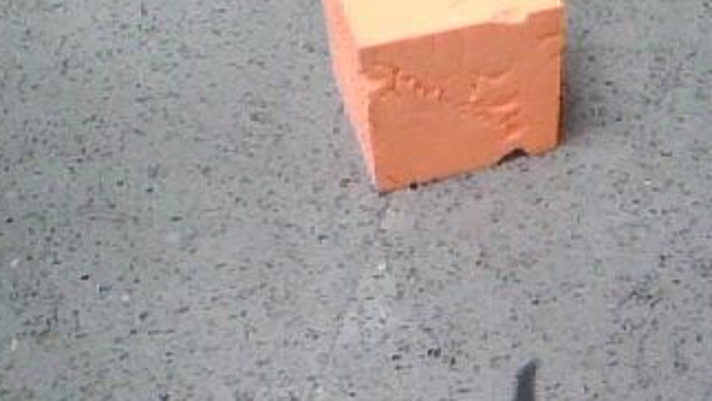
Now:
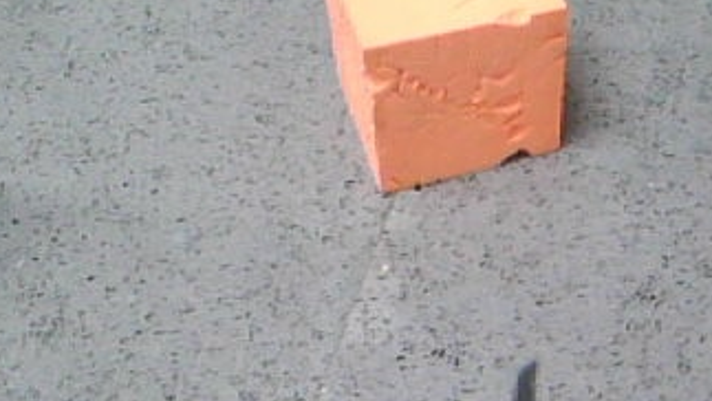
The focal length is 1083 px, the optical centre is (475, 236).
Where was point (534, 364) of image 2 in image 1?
[533, 363]
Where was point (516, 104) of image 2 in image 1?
[513, 103]
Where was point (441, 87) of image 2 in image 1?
[437, 85]
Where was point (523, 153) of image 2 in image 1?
[519, 152]
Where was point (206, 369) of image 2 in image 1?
[201, 368]
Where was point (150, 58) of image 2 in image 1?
[146, 56]
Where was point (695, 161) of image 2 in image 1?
[692, 160]
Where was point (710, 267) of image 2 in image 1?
[707, 266]
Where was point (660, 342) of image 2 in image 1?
[656, 341]
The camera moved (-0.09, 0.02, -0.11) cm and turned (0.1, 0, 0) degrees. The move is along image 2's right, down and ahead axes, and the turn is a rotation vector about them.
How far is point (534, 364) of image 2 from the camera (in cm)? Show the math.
Same point in image 1: (533, 363)
Lens distortion: small
Corrected for the turn = (533, 363) rotated by (-0.1, 0, 0) degrees = (533, 365)
Disparity in x = 533 - 534 = -1 px, too small to triangulate
Estimated depth ≈ 29.9 cm
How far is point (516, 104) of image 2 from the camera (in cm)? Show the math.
Same point in image 1: (513, 103)
Lens distortion: small
Corrected for the turn = (513, 103) rotated by (-0.1, 0, 0) degrees = (513, 105)
Disparity in x = 513 - 516 = -3 px, too small to triangulate
Estimated depth ≈ 34.0 cm
